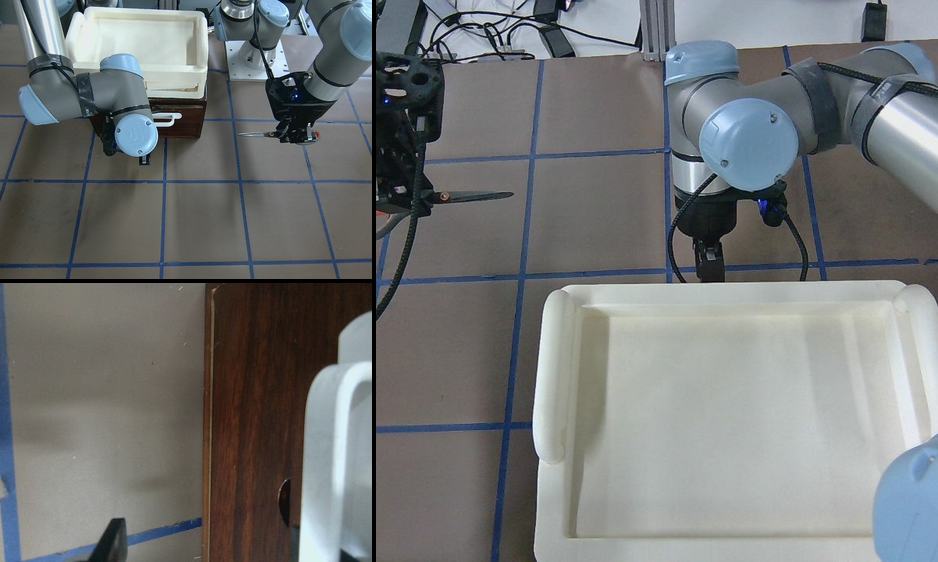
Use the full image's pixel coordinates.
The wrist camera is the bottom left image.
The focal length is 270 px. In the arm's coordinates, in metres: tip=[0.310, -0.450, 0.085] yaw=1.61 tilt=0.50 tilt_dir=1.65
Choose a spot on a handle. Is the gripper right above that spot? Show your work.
Handle: pixel (337, 457)
Where the gripper would land: (151, 482)
Offset right in the image ≈ 0.008 m
Offset up in the image ≈ 0.050 m
Image right, in the arm's axes = (cos(yaw), sin(yaw)) = (cos(1.61), sin(1.61)) = (-0.039, 0.999)
Image up, in the arm's axes = (-sin(yaw), cos(yaw)) = (-0.999, -0.039)
Move = offset right × image right + offset up × image up = 0.008 × (-0.039, 0.999) + 0.050 × (-0.999, -0.039) = (-0.050, 0.006) m
New position = tip + move = (0.310, -0.450) + (-0.050, 0.006) = (0.260, -0.444) m
Distance to move = √((-0.050)² + 0.006²) = 0.050 m
Lined up (within 0.02 m)? 0.050 ≥ 0.02, so no
